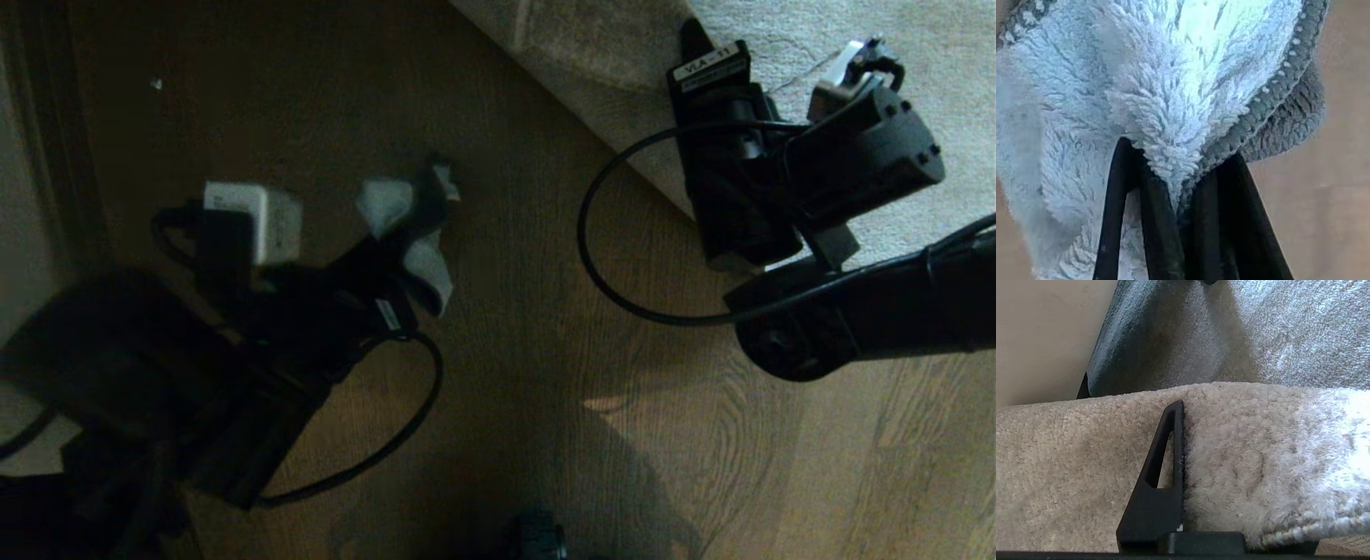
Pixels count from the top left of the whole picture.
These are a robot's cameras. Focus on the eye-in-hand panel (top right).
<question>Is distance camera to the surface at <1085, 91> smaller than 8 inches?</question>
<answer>Yes.</answer>
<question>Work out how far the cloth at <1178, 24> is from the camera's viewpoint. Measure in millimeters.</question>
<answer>About 88 millimeters.</answer>
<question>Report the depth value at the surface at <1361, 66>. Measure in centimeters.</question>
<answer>About 36.7 centimeters.</answer>
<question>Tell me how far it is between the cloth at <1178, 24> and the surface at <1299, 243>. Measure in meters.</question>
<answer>About 0.299 meters.</answer>
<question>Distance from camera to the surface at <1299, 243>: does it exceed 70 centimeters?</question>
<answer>No.</answer>
